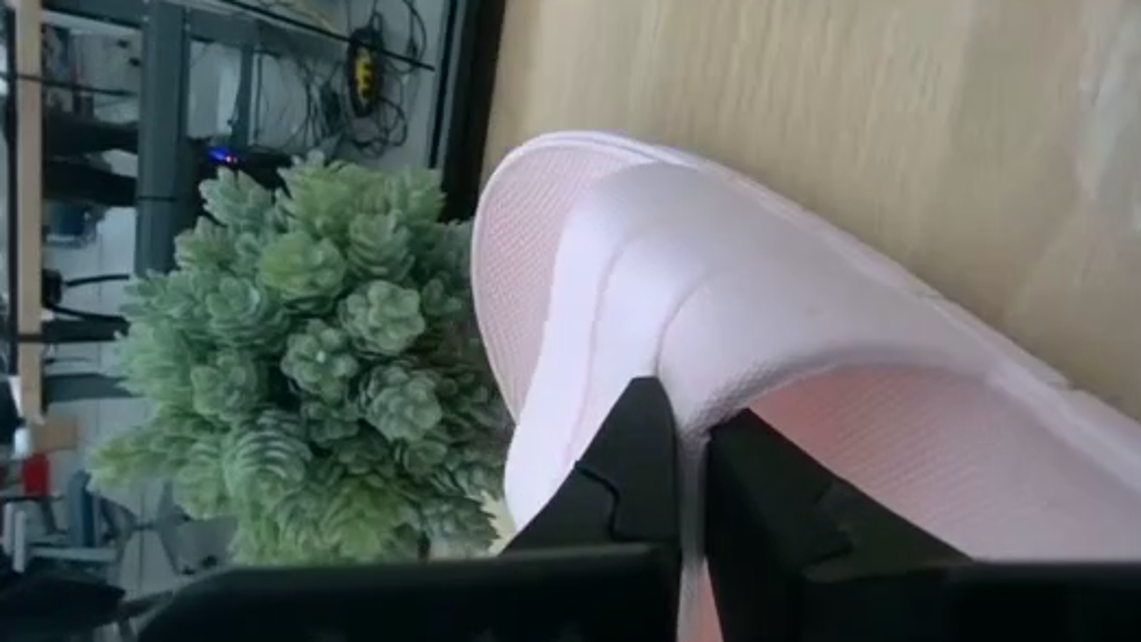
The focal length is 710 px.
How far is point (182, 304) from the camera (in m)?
0.197
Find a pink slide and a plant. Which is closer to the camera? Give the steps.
Pink slide: at (1024, 466), depth ≈ 12.4 cm
Plant: at (304, 361), depth ≈ 18.2 cm
Comparison: 12.4 < 18.2
Answer: pink slide
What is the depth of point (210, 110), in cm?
225.1
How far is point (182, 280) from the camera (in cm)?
19.9
